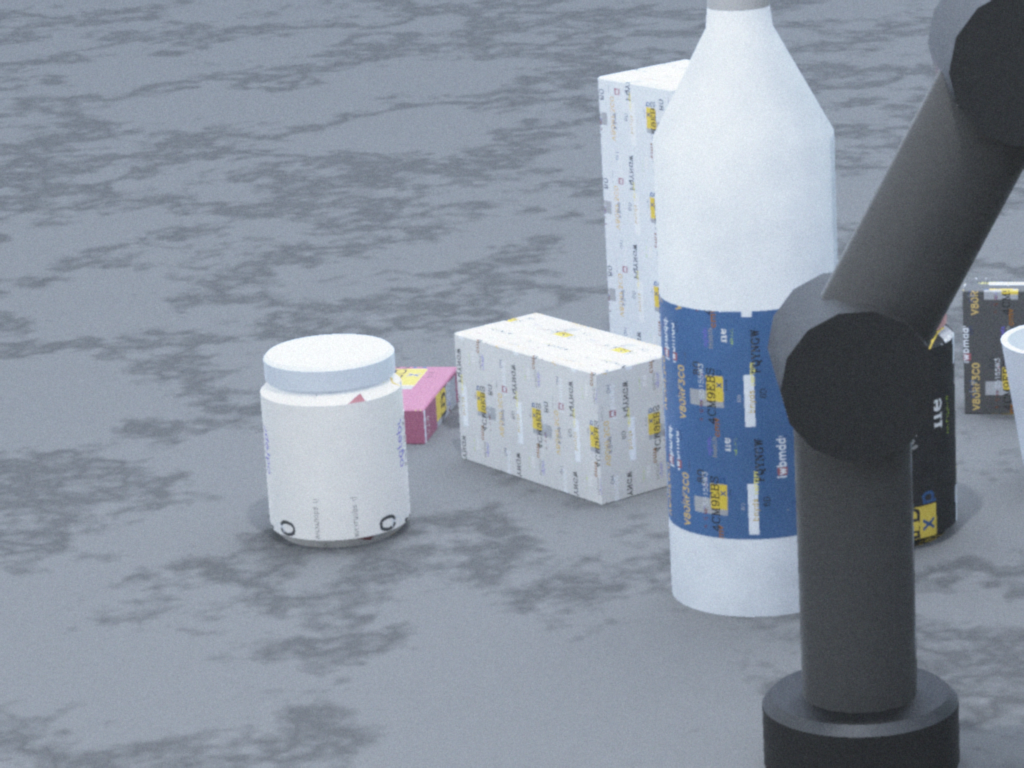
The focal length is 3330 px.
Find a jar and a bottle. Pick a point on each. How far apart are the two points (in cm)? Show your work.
Jar: pixel (334, 441), depth: about 175.4 cm
Bottle: pixel (724, 301), depth: about 159.6 cm
Offset in the image plane: about 20.7 cm
Depth offset = 175.4 - 159.6 = 15.8 cm
Total distance = sqrt(offset in the image plane^2 + depth offset^2) = sqrt(20.7^2 + 15.8^2) = 26.0 cm
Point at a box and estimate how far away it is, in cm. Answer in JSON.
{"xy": [563, 406], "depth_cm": 183.1}
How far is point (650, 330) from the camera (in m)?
2.04
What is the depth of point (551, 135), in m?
2.82
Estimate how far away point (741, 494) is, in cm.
162.0
